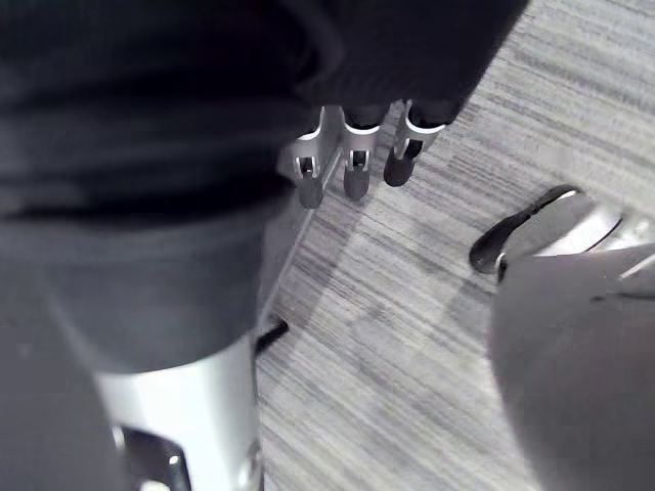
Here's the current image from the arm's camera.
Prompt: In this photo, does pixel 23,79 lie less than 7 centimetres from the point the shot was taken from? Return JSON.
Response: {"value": true}

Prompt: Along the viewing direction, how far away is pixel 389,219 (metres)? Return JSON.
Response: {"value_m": 0.602}

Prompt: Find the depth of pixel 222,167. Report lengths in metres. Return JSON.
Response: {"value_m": 0.053}

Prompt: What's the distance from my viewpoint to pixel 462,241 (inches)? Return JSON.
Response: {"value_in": 21.8}

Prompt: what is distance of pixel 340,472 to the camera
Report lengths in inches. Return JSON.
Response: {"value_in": 28.1}

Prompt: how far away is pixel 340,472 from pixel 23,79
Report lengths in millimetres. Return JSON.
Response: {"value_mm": 853}

